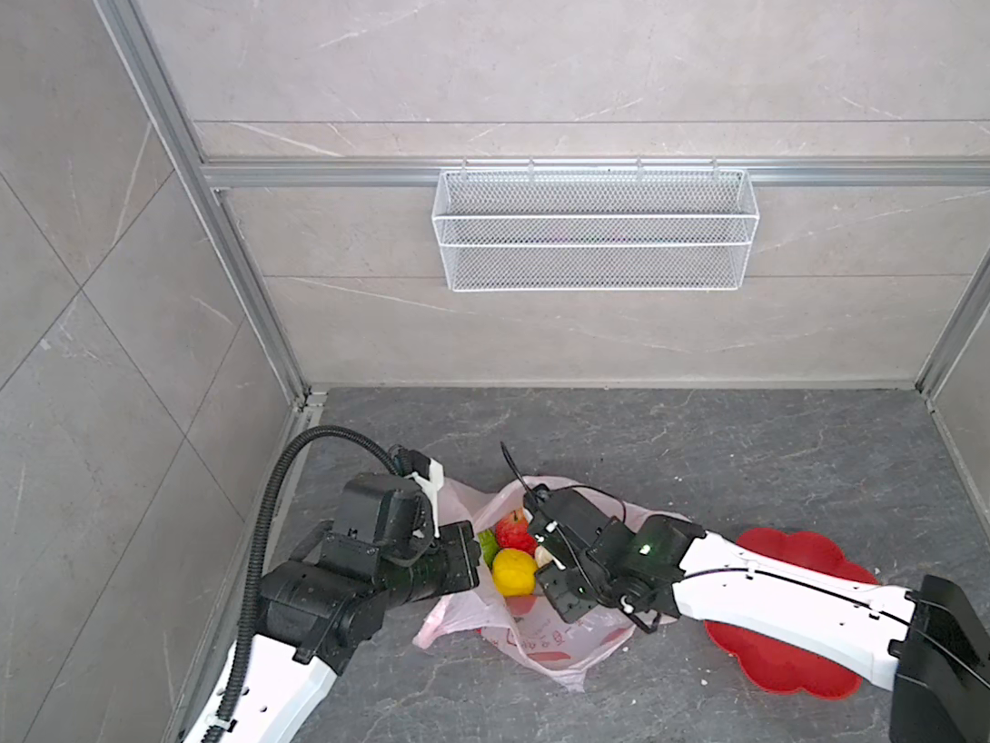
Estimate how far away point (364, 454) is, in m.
1.14
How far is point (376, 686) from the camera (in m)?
0.88
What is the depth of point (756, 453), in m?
1.14
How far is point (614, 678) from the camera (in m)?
0.89
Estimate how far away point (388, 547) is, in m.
0.55
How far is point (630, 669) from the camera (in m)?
0.90
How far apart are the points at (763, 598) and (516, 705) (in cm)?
46.9
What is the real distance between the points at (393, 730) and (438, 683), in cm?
7.8
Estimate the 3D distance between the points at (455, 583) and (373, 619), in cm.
13.0
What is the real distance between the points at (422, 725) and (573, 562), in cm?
38.0
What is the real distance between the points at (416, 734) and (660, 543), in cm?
47.3
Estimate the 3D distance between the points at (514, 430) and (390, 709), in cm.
49.8
